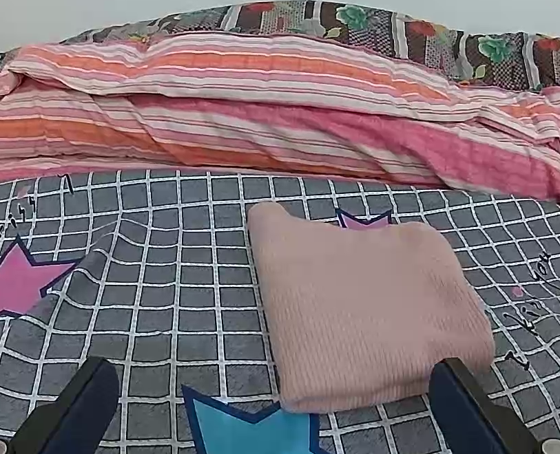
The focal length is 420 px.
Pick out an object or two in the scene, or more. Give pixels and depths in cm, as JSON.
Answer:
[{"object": "quilt", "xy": [253, 113], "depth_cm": 61.5}, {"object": "blanket", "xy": [171, 292], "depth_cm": 43.8}, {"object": "folded sweater", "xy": [367, 313], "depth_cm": 36.5}]

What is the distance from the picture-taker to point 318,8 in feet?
2.31

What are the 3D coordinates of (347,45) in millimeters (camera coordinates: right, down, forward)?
(115, -310, 669)

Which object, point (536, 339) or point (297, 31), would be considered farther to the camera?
point (297, 31)

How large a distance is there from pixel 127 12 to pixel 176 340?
2.467 ft

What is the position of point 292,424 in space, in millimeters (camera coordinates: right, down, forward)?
(10, 156, 310)

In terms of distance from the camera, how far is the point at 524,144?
61.4cm

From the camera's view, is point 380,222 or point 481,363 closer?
point 481,363

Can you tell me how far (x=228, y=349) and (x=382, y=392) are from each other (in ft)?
0.47

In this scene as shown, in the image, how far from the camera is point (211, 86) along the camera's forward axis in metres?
0.60

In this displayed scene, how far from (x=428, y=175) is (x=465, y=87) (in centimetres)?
20.5

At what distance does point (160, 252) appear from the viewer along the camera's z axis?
1.648 feet

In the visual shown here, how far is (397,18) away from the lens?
713 millimetres

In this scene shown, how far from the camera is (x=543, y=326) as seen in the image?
408mm

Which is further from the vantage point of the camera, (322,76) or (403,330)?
(322,76)

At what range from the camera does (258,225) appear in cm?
50.5

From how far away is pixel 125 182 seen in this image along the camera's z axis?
0.56m

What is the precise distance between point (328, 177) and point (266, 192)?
4.59 inches
